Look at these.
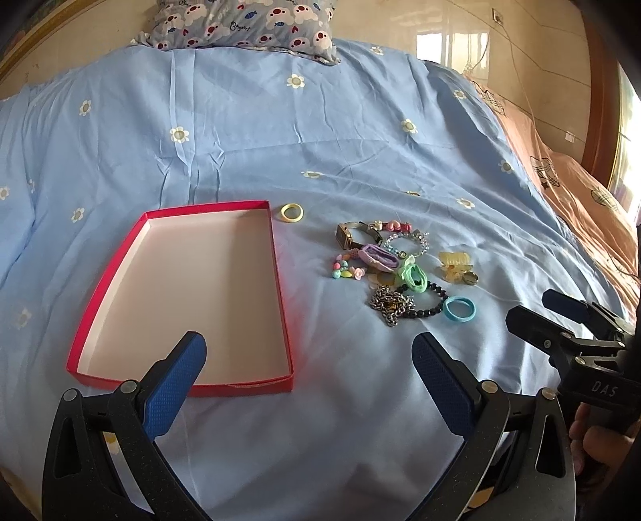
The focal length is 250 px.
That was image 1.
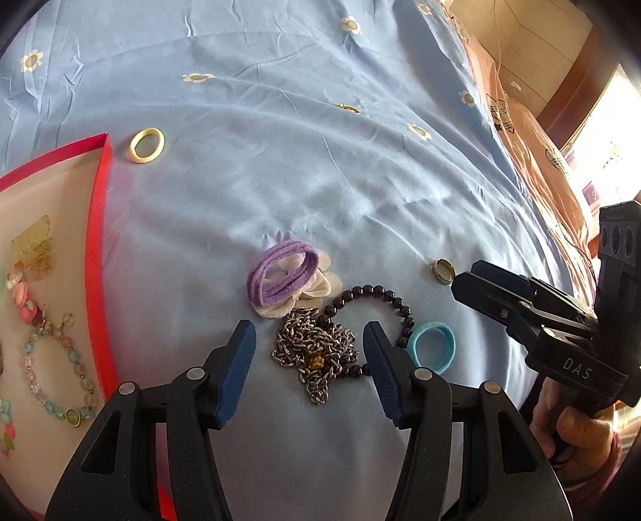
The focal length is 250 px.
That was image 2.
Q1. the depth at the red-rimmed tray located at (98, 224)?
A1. ~12.0 centimetres

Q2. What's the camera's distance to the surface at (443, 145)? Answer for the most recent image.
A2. ~33.3 centimetres

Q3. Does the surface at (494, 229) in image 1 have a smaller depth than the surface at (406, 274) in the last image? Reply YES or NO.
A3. NO

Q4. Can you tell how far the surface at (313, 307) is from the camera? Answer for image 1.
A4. ~24.0 centimetres

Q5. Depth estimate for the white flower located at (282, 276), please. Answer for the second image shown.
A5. ~14.4 centimetres

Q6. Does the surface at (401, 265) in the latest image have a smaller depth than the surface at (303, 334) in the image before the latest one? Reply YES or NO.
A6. YES

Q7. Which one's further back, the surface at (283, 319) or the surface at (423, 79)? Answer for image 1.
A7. The surface at (423, 79)

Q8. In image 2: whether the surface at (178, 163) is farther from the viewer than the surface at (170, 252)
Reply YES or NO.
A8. YES

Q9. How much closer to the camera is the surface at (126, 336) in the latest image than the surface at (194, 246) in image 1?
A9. 21.2 centimetres

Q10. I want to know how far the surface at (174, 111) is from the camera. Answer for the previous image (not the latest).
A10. ~43.9 centimetres

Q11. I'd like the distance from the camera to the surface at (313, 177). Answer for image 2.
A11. ~19.9 centimetres

